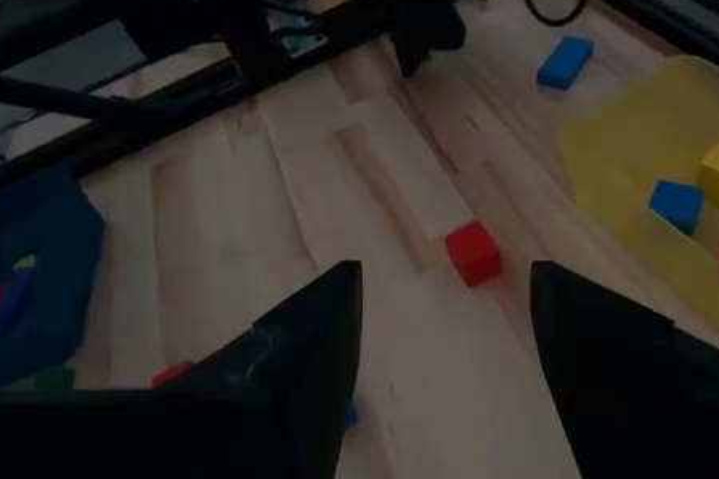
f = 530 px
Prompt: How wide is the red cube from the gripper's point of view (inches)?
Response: Approximately 1.3in.

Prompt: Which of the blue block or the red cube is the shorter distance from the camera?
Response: The red cube.

